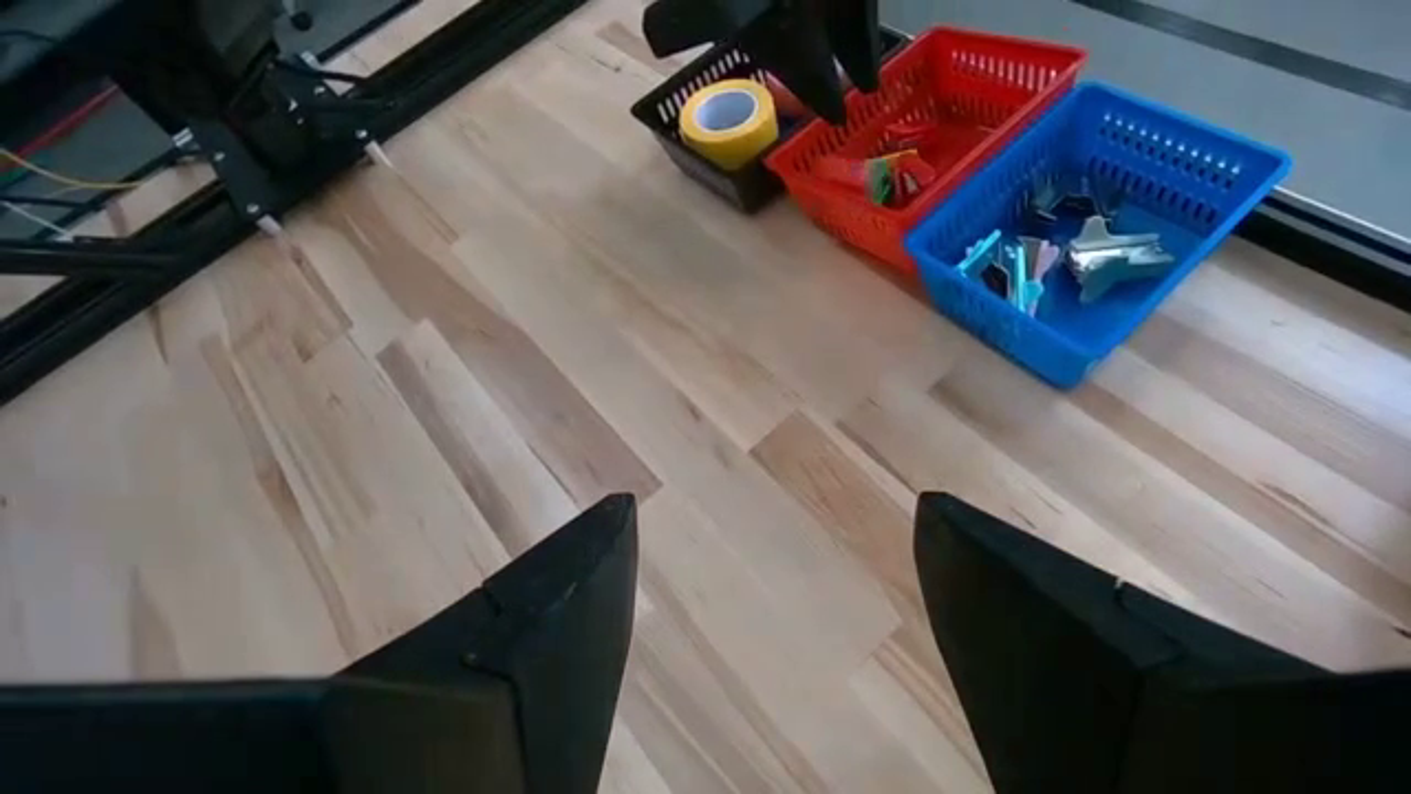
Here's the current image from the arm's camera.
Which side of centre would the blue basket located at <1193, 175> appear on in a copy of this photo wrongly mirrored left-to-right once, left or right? left
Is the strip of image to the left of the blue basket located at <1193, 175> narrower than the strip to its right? no
